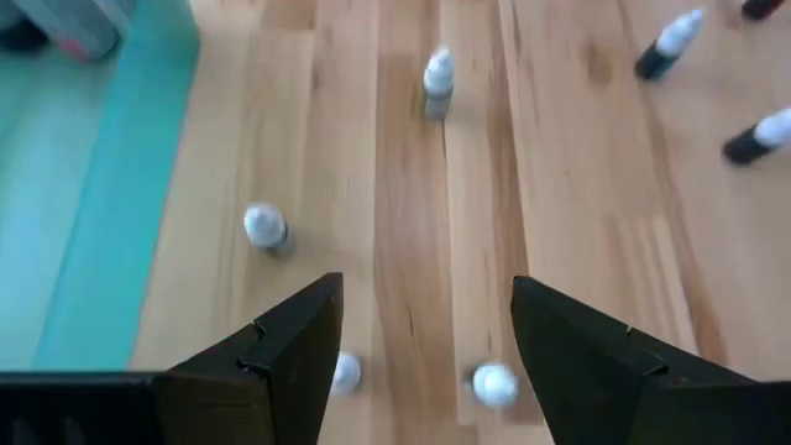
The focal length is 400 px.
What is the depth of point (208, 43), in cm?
27.0
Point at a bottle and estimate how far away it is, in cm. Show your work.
Location: (438, 74)
Endpoints: (422, 82), (452, 84)
Apparent size = sqrt((452 - 422)**2 + (84 - 82)**2) = 30 px
Actual size ~ 1.7 cm
Depth = focal length * actual size / apparent size = 400 * 1.7 / 30 = 22.7 cm
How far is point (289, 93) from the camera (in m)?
0.259
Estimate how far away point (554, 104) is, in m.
0.261
